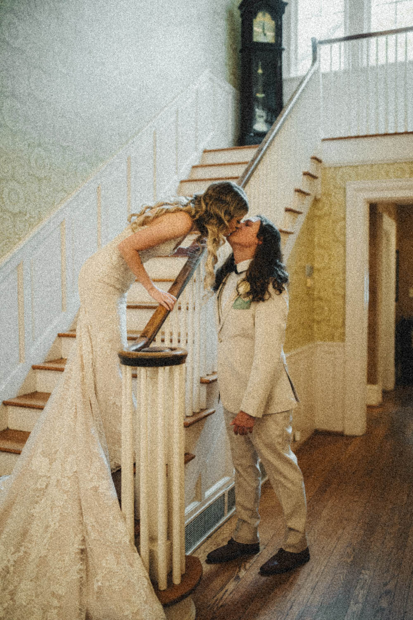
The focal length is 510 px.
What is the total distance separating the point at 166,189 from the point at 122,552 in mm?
3367

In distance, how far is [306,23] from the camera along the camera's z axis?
6.43 meters

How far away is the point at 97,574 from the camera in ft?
5.51

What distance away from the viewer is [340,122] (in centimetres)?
581

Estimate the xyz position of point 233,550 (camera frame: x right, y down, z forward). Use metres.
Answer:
(0.13, 1.14, 2.40)

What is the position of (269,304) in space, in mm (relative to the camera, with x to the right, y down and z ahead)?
(269, -22, 2148)

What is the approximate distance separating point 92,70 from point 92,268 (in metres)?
2.23

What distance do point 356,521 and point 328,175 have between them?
3.02 metres

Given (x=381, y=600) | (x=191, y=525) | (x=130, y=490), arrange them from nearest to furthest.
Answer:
(x=130, y=490) → (x=381, y=600) → (x=191, y=525)

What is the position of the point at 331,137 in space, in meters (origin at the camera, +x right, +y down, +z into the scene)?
(1.32, -1.83, 5.35)

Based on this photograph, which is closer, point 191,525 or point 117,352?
point 117,352

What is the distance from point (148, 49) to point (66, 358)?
2.76m

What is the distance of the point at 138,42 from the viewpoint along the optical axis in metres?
4.18

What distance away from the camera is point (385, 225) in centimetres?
641

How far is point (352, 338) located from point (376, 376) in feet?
4.51

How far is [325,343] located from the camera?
185 inches

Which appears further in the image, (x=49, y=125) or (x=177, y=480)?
(x=49, y=125)

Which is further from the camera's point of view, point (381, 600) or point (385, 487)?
point (385, 487)

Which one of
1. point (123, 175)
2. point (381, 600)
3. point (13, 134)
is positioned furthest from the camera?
point (123, 175)

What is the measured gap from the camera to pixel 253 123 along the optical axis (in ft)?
18.7

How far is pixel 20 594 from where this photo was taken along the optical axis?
5.48 feet

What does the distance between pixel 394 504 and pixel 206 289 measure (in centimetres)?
187

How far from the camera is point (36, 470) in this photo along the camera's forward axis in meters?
1.84
